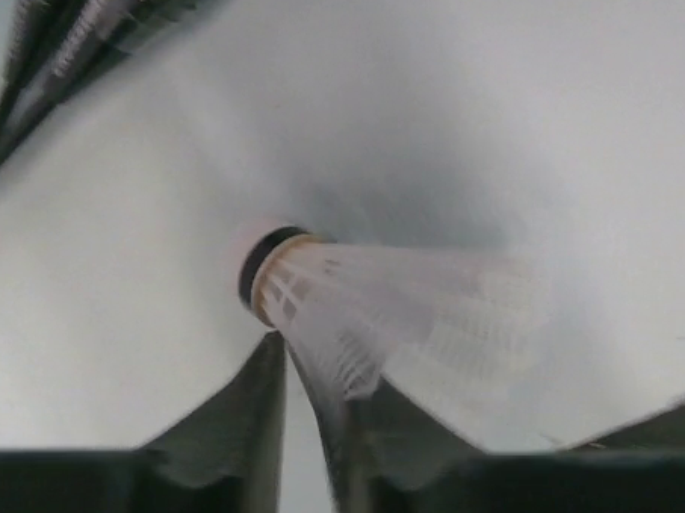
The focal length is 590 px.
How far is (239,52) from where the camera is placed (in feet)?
0.56

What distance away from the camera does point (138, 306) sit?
20.2 cm

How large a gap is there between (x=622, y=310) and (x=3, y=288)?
0.720 ft

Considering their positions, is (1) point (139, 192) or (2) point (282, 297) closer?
(2) point (282, 297)

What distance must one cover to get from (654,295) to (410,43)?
85 mm

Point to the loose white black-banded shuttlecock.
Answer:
[396, 309]

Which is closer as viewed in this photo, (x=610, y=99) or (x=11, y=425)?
(x=610, y=99)

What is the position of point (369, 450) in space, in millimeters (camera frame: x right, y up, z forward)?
(4, -26, 79)

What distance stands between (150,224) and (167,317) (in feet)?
0.10

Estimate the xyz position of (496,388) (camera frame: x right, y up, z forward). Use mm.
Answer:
(41, -35, 157)

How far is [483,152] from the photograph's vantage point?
14.8 centimetres

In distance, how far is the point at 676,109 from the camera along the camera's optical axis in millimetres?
131

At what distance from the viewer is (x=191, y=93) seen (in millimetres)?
179

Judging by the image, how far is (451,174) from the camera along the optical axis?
15.2 centimetres

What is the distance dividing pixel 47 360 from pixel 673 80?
0.23 meters

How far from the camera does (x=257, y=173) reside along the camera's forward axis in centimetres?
17.5

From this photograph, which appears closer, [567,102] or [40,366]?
[567,102]

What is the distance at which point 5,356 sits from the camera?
23.6cm
